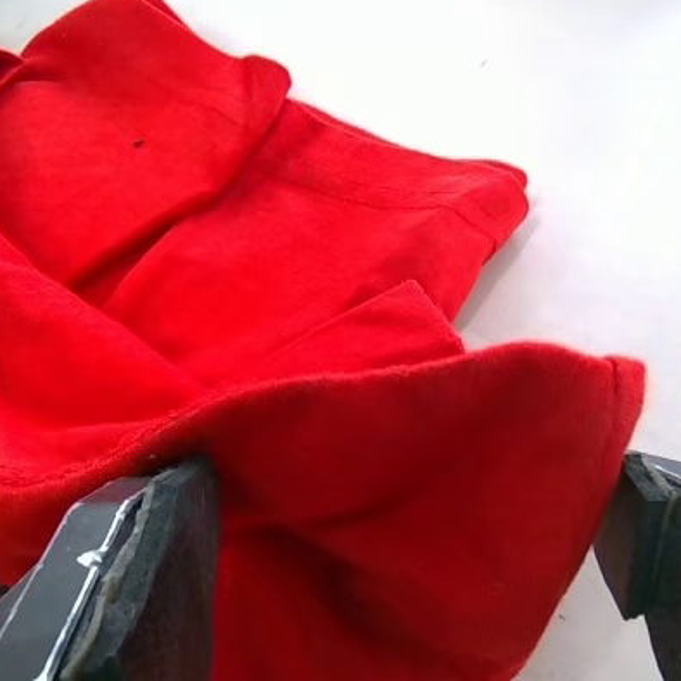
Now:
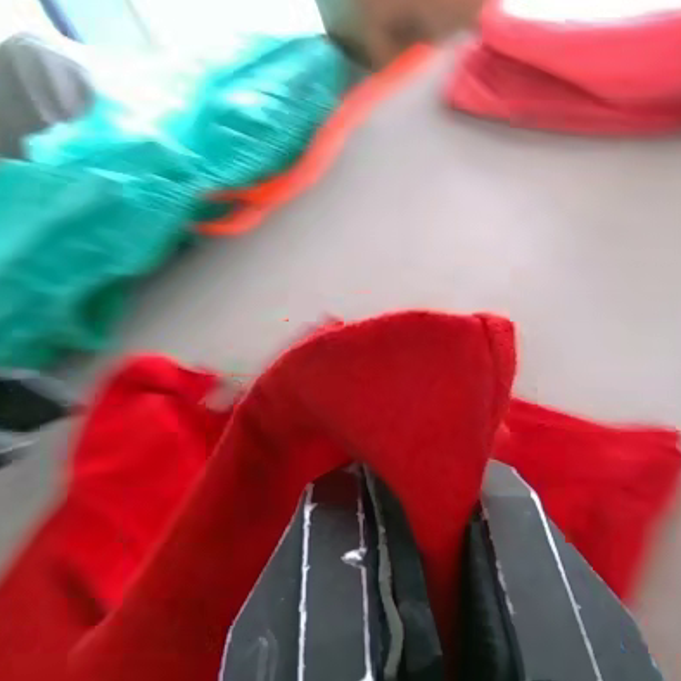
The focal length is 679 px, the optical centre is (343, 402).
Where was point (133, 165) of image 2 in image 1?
out of view
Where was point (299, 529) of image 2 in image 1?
on the gripper
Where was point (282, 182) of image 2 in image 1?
out of view
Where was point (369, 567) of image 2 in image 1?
on the gripper
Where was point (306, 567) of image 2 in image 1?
on the gripper
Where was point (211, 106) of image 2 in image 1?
out of view
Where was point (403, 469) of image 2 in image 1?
moved
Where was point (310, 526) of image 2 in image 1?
on the gripper
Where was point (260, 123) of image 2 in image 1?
out of view
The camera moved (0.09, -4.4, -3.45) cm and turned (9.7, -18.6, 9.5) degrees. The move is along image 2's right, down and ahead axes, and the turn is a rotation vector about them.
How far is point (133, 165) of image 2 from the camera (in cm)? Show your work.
In image 1: out of view, so can't triangulate
Depth ~ 35.7 cm
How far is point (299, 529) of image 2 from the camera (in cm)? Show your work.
In image 1: it moves with the camera, so can't triangulate
Depth ~ 6.8 cm
